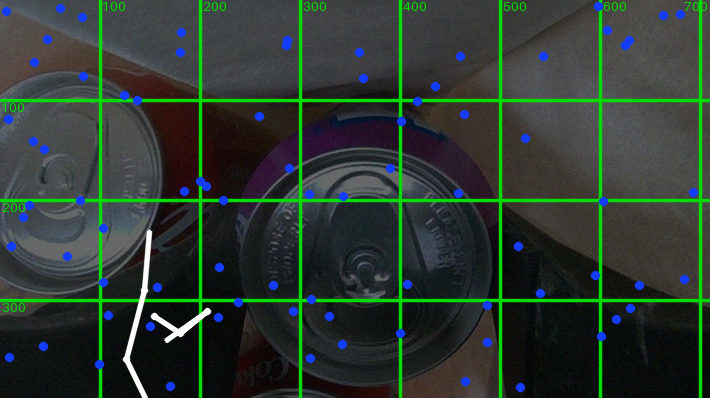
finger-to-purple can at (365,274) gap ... 3.1 centimeters
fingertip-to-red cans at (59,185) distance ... 8.2 centimeters
